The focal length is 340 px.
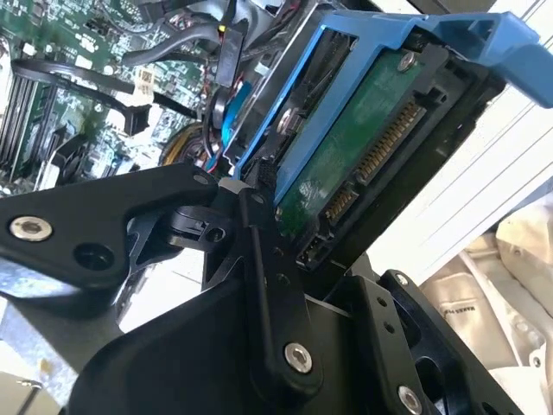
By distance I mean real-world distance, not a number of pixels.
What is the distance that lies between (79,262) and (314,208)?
6.8 cm

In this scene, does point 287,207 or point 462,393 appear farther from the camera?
point 287,207

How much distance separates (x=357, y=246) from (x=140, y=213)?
0.206 feet

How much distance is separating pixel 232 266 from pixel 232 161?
0.145m

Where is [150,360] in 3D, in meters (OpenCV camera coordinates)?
(-0.021, 0.026, 0.057)

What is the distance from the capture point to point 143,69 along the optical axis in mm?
223

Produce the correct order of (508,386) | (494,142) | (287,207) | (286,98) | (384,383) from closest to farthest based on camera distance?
(384,383) < (287,207) < (286,98) < (494,142) < (508,386)

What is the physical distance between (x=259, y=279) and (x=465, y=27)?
8.1 centimetres

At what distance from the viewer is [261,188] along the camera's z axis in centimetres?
13.3

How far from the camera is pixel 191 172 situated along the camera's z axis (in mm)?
106

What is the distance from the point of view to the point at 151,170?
9.7 cm

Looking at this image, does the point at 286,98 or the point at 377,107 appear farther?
the point at 286,98

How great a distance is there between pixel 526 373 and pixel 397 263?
25.0 centimetres

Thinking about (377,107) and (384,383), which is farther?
(377,107)

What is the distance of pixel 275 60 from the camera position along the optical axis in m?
0.221

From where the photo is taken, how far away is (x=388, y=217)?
0.098 m

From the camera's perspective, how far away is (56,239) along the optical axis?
63 mm

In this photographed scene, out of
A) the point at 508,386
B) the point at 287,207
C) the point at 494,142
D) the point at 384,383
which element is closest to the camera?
the point at 384,383

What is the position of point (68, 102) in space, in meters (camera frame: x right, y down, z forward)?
(-0.208, -0.105, 0.341)

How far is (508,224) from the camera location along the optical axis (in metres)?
0.718

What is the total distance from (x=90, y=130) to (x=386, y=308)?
36.5cm

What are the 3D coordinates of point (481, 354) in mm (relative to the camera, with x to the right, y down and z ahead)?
(333, 240, 547)

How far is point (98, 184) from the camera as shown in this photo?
82 millimetres
